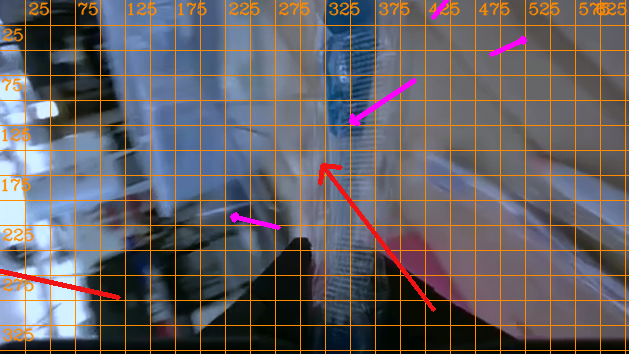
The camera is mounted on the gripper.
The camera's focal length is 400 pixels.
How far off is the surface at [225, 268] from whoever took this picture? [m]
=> around 3.58 m
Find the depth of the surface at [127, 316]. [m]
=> around 2.75 m
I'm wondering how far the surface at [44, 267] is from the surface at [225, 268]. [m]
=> around 2.06 m
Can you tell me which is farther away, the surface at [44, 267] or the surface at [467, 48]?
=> the surface at [44, 267]
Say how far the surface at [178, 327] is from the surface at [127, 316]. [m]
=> around 0.39 m
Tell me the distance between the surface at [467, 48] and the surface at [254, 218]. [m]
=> around 0.41 m
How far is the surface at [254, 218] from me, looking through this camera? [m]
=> around 0.57 m
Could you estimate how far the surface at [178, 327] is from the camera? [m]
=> around 2.94 m
